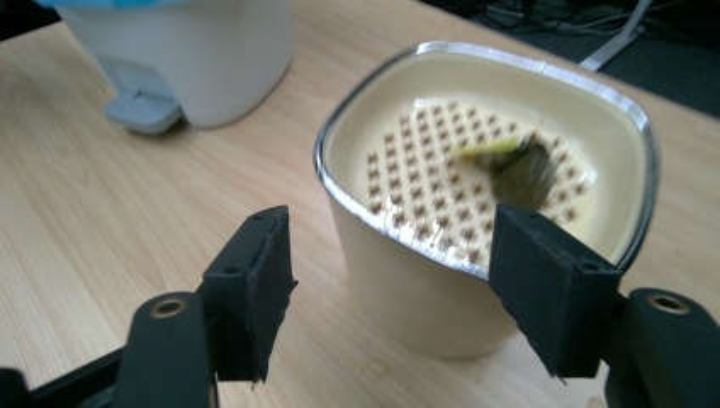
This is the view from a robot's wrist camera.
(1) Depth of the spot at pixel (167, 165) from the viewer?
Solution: 339 millimetres.
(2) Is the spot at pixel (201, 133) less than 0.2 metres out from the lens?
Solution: No.
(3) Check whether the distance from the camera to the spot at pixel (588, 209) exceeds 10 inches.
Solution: No.
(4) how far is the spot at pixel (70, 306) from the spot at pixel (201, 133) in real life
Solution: 183 millimetres.
